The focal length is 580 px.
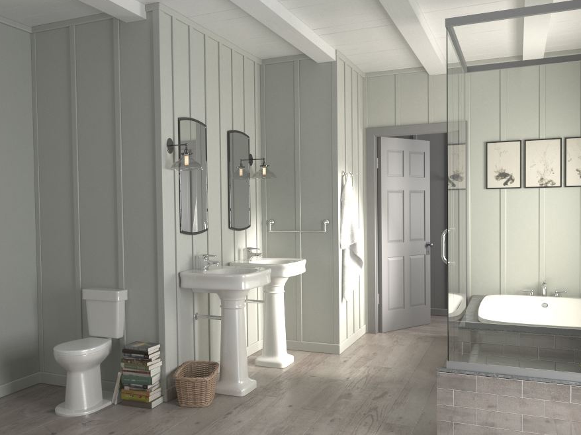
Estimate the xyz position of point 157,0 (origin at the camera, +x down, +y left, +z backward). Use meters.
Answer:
(-1.48, 0.91, -3.94)

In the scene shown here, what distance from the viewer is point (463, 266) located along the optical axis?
325cm

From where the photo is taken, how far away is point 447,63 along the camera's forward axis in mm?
3260

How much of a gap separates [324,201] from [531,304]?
257cm

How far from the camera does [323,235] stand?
17.9ft

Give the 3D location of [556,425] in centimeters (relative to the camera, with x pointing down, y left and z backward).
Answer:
(105, -134, -307)

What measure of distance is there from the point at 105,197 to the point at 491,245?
2.63 metres

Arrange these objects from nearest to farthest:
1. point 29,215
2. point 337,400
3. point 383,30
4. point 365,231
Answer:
point 337,400 < point 29,215 < point 383,30 < point 365,231

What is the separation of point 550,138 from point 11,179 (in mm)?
3565

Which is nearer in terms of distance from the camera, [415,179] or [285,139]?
[285,139]

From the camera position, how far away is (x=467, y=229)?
324cm

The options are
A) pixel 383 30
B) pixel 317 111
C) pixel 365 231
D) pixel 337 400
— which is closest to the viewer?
pixel 337 400

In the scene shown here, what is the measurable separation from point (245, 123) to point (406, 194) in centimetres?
222

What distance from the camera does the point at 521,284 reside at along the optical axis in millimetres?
3154

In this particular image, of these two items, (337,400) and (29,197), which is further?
(29,197)

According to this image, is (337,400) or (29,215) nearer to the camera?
(337,400)

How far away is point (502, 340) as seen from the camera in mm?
3189

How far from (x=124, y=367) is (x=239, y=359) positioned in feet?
2.72

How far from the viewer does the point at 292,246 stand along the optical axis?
5.57 m

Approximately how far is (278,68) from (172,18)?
5.31 ft

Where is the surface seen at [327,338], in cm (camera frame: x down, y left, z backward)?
(113, -34, -547)

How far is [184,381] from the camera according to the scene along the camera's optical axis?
389 cm

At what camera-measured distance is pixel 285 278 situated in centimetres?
500
